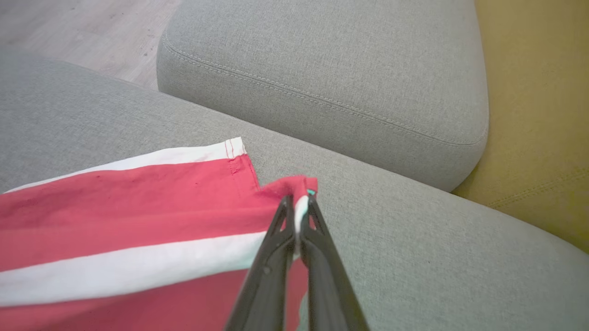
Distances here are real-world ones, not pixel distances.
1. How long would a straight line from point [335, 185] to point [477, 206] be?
Best guess: 17.6 cm.
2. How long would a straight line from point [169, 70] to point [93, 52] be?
Best guess: 69.0 cm.
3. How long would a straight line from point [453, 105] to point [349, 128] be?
Best guess: 15.8 cm.
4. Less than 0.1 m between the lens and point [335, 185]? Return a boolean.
false
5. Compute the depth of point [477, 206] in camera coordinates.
Its depth is about 25.6 cm.
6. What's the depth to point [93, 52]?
Estimated at 73.9 cm.
